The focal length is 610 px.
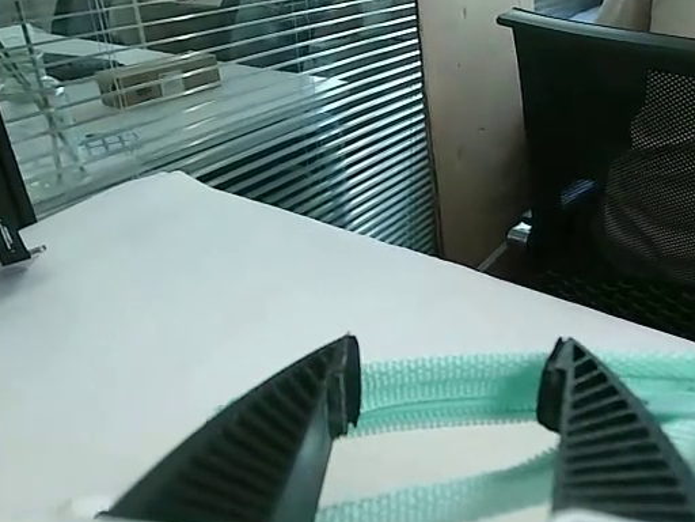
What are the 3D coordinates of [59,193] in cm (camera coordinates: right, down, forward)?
(-35.4, -8.3, 78.8)

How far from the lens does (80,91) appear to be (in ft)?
2.613

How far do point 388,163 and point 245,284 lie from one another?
82.9cm

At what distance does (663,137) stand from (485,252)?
973 mm

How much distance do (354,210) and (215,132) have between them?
0.401 meters

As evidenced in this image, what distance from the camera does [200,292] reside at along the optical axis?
1.828 ft

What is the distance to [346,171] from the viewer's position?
1.242 meters

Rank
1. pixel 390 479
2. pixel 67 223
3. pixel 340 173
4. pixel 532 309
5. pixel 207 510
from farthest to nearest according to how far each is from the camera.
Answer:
1. pixel 340 173
2. pixel 67 223
3. pixel 532 309
4. pixel 390 479
5. pixel 207 510

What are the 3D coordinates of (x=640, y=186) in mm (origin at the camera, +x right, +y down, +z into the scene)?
(363, -92, 737)

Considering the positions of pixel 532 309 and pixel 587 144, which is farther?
pixel 587 144

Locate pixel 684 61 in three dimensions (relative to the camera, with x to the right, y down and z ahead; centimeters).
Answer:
(30.8, -18.2, 53.9)

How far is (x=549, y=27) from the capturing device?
23.78 inches

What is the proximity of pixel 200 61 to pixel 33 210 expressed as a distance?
33.0cm

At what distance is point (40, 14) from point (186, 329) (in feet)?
1.513

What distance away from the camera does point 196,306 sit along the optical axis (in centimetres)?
54.0

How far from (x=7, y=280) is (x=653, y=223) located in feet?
2.383

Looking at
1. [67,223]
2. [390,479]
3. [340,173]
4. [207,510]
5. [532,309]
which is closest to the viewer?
[207,510]

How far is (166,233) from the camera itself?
2.179ft

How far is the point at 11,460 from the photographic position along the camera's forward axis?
1.323 feet

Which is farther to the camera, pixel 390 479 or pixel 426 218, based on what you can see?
pixel 426 218

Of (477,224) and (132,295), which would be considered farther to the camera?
(477,224)

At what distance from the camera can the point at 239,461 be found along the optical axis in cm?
9.8

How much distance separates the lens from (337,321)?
50.6cm
